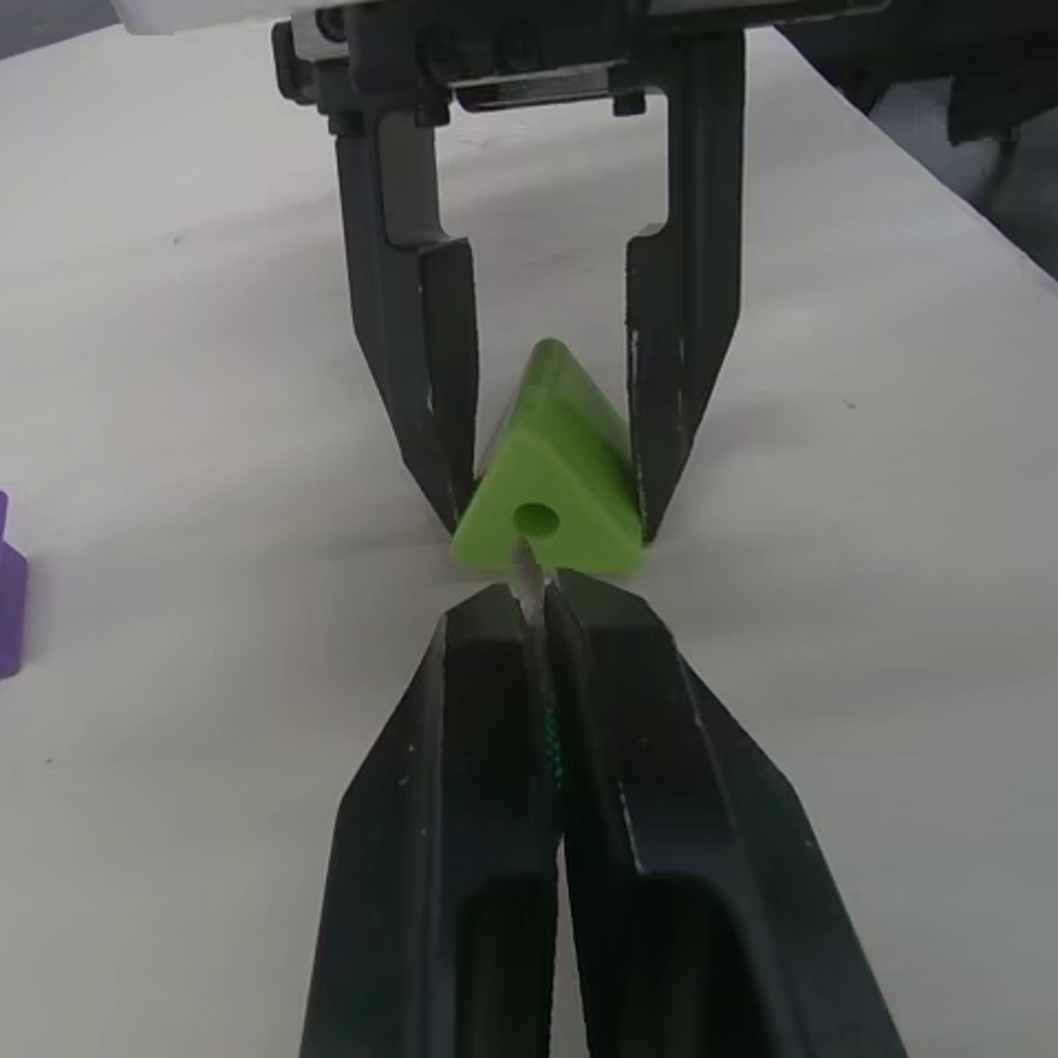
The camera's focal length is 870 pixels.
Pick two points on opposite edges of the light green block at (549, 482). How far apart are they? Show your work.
Actual span ≈ 3.9 cm
Edges: (545, 564), (558, 342)
Span in the image = √((558 − 545)² + (564 − 342)²) = 222 px
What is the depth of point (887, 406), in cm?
16.1
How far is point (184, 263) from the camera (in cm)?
25.4
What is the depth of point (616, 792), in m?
0.06
